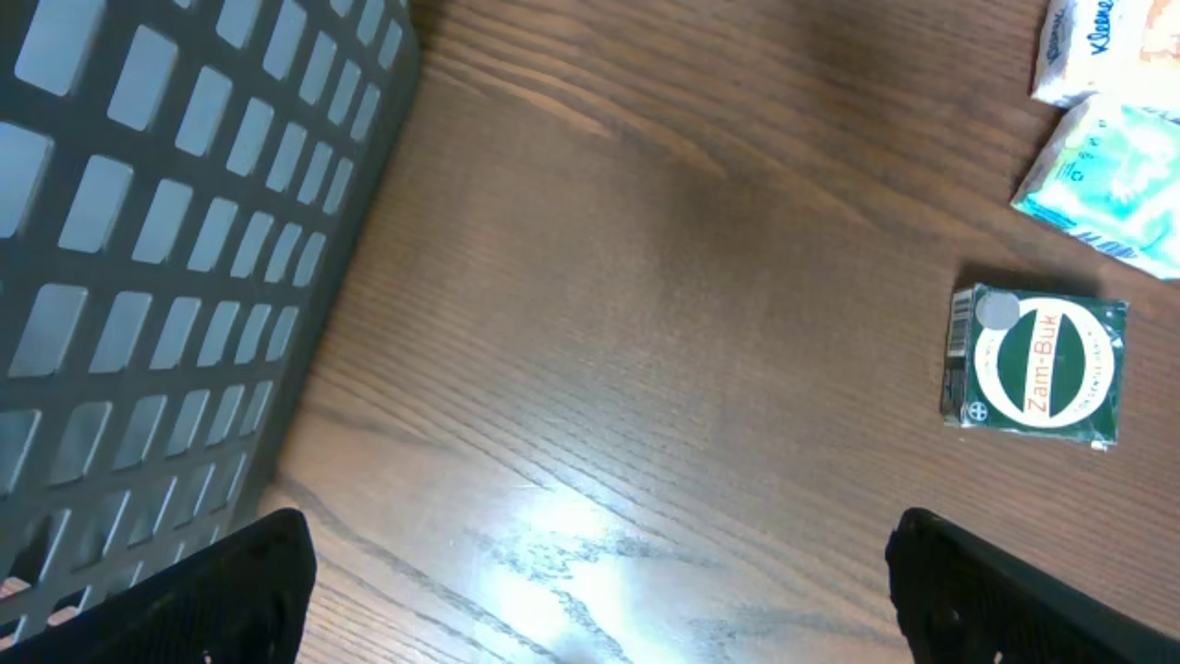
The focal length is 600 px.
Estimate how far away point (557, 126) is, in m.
0.314
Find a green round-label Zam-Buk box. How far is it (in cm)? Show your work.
Position in the image: (1035, 342)
Opposite edges: (1026, 435), (1043, 294)
Apparent size = √((1043 − 1026)² + (435 − 294)²) = 142 px
True size ≈ 6.1 cm
Distance from the camera = focal length × true size ÷ apparent size = 600 × 6.1 ÷ 142 = 25.8 cm
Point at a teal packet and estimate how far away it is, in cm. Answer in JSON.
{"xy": [1099, 187], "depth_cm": 25.3}
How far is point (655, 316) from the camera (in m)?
0.302
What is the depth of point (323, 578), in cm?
31.7
